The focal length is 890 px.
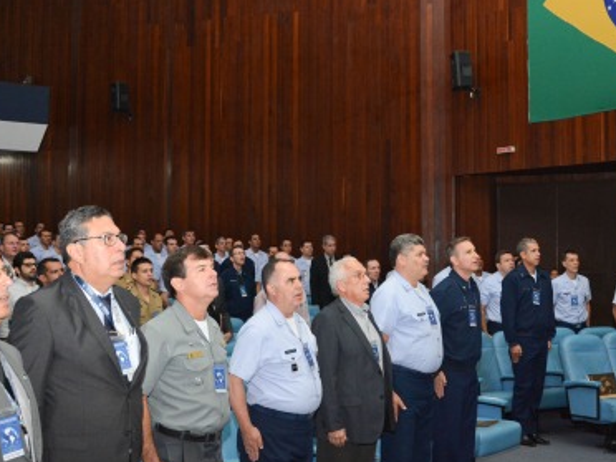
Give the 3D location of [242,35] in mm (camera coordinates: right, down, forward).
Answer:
(-855, -2561, 11586)

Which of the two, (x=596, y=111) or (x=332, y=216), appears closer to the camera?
(x=596, y=111)

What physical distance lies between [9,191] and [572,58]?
9.82 m

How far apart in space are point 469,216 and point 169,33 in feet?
17.6

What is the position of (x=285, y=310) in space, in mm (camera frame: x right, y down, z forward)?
(-85, 306, 3432)

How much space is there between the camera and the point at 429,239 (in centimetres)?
959

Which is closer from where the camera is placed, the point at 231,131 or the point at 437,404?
the point at 437,404

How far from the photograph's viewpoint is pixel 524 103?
28.7ft

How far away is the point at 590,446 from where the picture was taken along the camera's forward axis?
5.83 metres

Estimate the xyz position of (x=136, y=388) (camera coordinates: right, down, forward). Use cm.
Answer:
(-48, 44, 253)

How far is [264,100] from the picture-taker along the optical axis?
37.3 feet

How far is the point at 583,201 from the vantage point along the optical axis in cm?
953

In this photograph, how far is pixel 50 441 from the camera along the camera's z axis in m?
2.42

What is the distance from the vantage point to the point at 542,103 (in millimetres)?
8548

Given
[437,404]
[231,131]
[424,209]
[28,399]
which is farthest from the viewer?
[231,131]

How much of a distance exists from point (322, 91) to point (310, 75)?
0.93 feet

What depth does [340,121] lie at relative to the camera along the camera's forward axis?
10615mm

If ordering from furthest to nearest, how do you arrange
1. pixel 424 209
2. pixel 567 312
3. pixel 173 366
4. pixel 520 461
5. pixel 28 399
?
pixel 424 209, pixel 567 312, pixel 520 461, pixel 173 366, pixel 28 399

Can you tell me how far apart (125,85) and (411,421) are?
382 inches

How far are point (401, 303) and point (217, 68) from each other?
8.28 m

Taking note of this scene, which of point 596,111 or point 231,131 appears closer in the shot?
point 596,111

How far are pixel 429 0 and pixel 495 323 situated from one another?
3868 mm

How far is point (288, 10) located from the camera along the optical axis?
11.1 metres
